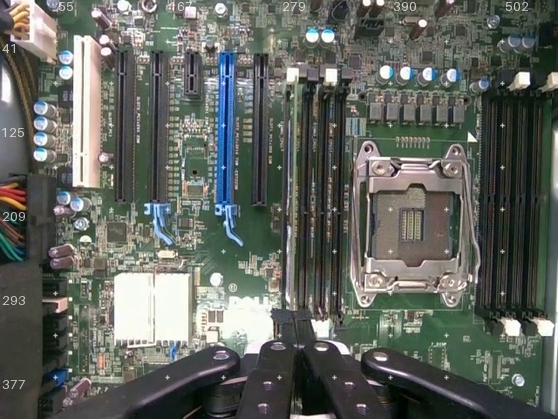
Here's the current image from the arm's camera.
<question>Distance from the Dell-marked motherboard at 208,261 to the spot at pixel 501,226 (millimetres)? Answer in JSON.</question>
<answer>{"value_mm": 188}</answer>
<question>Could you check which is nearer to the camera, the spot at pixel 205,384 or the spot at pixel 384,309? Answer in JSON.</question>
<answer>{"value": "spot at pixel 205,384"}</answer>
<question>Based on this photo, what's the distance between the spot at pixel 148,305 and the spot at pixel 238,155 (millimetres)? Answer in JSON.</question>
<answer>{"value_mm": 105}</answer>
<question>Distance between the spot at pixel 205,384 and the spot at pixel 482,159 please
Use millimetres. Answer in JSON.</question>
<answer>{"value_mm": 211}</answer>
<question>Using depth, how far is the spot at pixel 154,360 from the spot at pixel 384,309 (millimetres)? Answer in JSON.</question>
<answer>{"value_mm": 149}</answer>
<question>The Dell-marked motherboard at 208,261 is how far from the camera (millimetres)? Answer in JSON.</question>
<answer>{"value_mm": 215}</answer>
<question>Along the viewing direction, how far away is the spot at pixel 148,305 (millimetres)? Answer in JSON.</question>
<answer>{"value_mm": 204}</answer>
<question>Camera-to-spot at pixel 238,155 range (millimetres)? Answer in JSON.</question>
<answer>{"value_mm": 214}</answer>
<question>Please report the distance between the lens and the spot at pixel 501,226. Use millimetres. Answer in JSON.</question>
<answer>{"value_mm": 217}</answer>
